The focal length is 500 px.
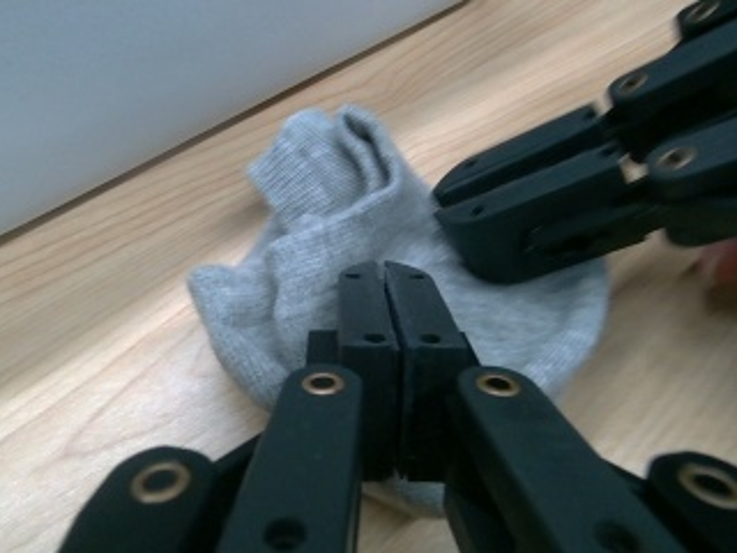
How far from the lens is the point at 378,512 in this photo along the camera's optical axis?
0.326 feet

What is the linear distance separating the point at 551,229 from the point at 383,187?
3.7 cm

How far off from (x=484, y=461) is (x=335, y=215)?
0.061 m

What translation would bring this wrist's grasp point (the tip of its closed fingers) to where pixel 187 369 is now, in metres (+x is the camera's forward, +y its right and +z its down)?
(0.003, -0.044, 0.015)

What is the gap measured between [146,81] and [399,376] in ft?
0.358

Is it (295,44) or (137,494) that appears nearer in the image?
(137,494)

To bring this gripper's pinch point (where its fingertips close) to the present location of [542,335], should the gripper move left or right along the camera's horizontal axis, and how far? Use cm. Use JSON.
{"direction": "right", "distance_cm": 3.4}

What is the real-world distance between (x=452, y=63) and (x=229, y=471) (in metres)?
0.188

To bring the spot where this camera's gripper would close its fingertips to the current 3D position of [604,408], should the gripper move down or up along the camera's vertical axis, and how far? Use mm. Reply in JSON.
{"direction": "down", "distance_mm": 24}

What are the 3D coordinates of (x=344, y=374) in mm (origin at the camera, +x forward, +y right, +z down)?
(70, -4, 14)

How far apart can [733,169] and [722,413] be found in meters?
0.067

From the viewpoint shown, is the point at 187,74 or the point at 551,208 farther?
the point at 187,74

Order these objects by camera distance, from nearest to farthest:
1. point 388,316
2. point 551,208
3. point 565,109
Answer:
point 388,316 → point 551,208 → point 565,109

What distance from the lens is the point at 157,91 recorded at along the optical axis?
0.447 feet

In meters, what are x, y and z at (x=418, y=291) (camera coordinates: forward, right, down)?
(0.092, 0.009, 0.003)

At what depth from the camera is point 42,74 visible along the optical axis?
11.0 centimetres

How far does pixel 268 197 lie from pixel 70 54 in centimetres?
5.8

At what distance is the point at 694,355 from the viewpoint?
13.3 cm

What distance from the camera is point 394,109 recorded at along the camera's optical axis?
18.3 centimetres

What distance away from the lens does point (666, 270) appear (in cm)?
14.9

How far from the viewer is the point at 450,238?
0.112 meters

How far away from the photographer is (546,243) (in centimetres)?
11.1

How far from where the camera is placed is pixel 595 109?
111 mm

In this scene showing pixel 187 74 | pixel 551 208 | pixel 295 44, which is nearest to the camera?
pixel 551 208

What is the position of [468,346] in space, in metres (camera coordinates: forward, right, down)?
(0.078, 0.015, 0.011)

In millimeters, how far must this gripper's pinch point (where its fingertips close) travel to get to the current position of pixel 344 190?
28
